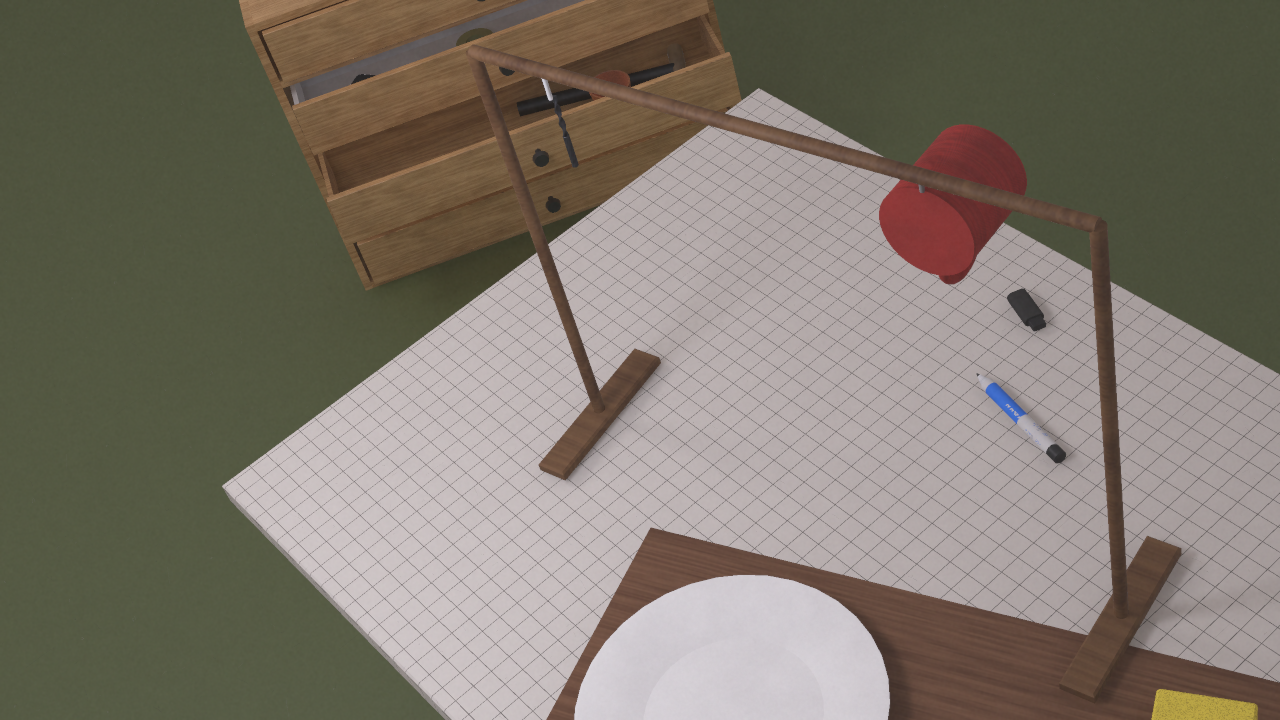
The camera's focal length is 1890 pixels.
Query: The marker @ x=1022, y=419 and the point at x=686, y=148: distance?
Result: 0.55 m
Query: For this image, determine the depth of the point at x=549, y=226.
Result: 3.41 m
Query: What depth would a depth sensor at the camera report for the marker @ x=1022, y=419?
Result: 1.67 m
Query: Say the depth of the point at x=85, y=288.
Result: 3.59 m
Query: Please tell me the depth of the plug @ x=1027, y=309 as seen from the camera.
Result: 1.76 m
